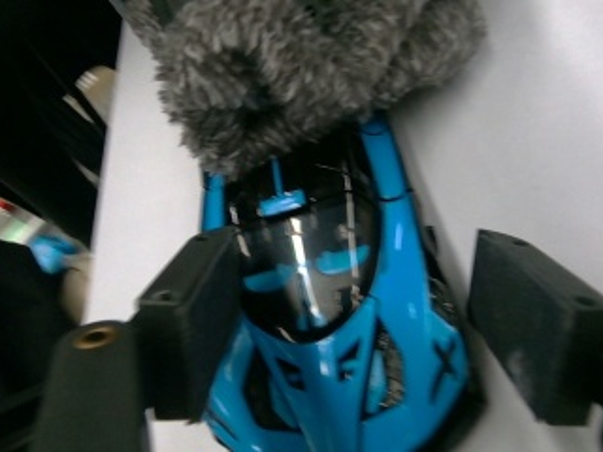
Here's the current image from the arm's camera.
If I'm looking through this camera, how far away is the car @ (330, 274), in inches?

3.9 inches.

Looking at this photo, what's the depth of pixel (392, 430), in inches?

3.3 inches.

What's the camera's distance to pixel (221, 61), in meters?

0.086 meters.

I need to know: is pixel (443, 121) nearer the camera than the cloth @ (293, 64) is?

No.

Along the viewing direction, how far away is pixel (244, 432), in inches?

3.5 inches.

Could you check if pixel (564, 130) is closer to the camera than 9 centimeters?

No.

